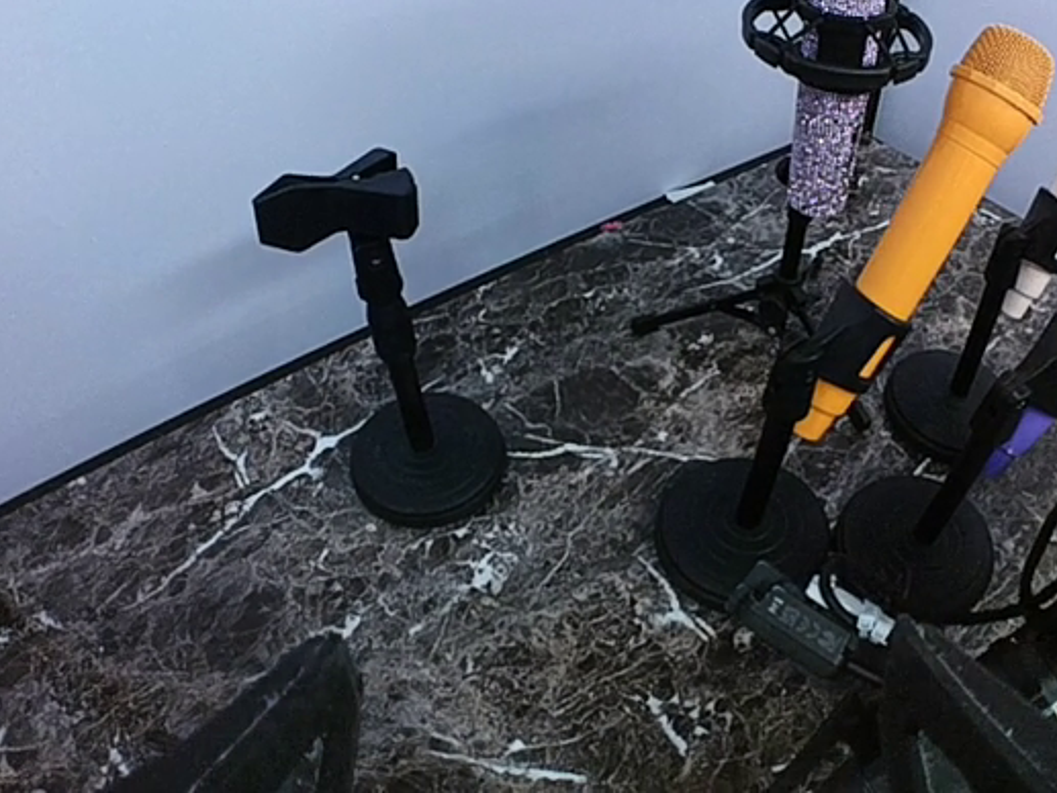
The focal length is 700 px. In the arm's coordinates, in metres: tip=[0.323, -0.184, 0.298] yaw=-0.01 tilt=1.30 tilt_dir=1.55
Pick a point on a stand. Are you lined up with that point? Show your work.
Stand: at (428, 456)
Where the gripper would land if lowered vertically: below the picture
Error right in the picture ≈ -0.119 m
Error up in the picture ≈ 0.249 m
Picture right, in the arm's axes = (cos(yaw), sin(yaw)) = (cos(-0.01), sin(-0.01)) = (1.000, -0.010)
Picture up, in the arm's axes = (-sin(yaw), cos(yaw)) = (0.010, 1.000)
Move = error right × picture right + error up × picture up = -0.119 × (1.000, -0.010) + 0.249 × (0.010, 1.000) = (-0.117, 0.250) m
New position = tip + move = (0.323, -0.184) + (-0.117, 0.250) = (0.206, 0.066) m
Length of the move = √((-0.117)² + 0.250²) = 0.276 m
Lined up (within 0.02 m)? 0.276 ≥ 0.02, so no
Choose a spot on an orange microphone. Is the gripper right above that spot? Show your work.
Orange microphone: at (996, 99)
Where the gripper would land if lowered vertically: below the picture
Error right in the picture ≈ 0.174 m
Error up in the picture ≈ 0.233 m
Picture right, in the arm's axes = (cos(yaw), sin(yaw)) = (cos(-0.01), sin(-0.01)) = (1.000, -0.010)
Picture up, in the arm's axes = (-sin(yaw), cos(yaw)) = (0.010, 1.000)
Move = error right × picture right + error up × picture up = 0.174 × (1.000, -0.010) + 0.233 × (0.010, 1.000) = (0.176, 0.231) m
New position = tip + move = (0.323, -0.184) + (0.176, 0.231) = (0.499, 0.047) m
Length of the move = √(0.176² + 0.231²) = 0.290 m
Lined up (within 0.02 m)? 0.290 ≥ 0.02, so no
